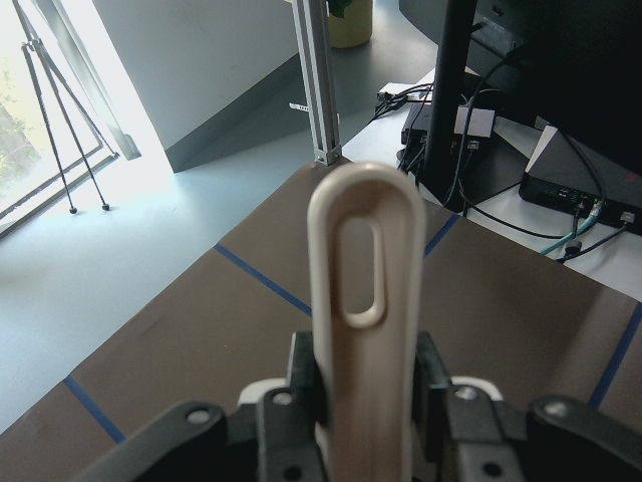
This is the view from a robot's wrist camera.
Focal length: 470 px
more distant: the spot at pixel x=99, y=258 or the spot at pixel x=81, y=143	spot at pixel x=81, y=143
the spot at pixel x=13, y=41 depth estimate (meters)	1.5
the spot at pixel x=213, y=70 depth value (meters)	1.9
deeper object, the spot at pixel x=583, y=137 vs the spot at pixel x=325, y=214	spot at pixel x=583, y=137
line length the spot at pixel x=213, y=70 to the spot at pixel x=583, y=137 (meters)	1.6
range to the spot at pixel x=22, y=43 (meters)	1.5
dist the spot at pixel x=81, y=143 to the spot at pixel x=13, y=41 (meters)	0.4
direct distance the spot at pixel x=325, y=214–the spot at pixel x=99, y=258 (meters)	1.7
